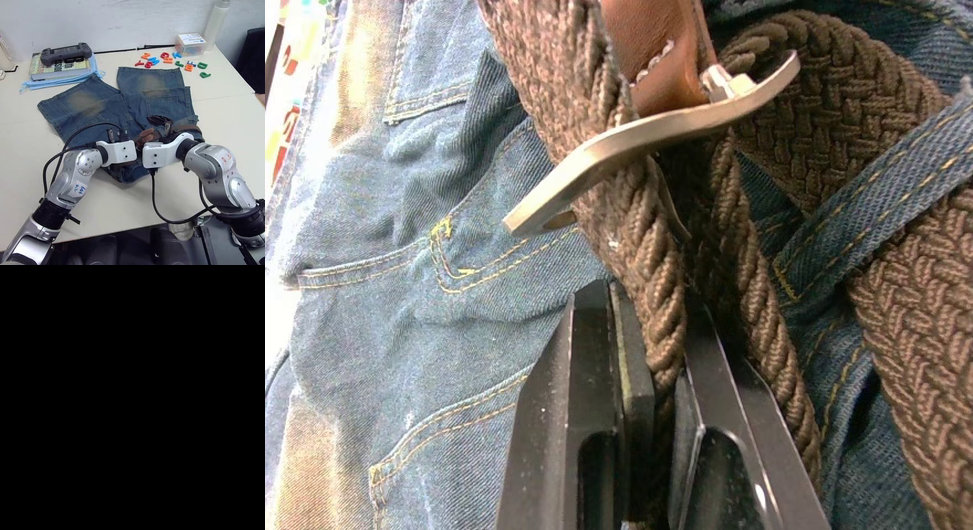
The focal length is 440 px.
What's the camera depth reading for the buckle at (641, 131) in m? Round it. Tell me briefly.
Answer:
Looks like 0.06 metres.
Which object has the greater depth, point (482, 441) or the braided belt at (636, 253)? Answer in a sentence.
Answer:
Point (482, 441) is the more distant one.
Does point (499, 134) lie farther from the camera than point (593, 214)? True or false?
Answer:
True.
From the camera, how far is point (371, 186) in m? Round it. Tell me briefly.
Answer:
Roughly 0.22 metres from the viewpoint.
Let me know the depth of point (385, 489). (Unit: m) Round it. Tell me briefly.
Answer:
Approximately 0.18 metres.
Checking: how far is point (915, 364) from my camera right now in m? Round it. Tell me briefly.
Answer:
0.07 metres or so.
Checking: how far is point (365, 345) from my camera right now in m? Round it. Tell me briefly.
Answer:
Looks like 0.21 metres.
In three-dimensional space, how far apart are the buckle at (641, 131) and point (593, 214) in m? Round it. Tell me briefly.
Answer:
Close to 0.02 metres.
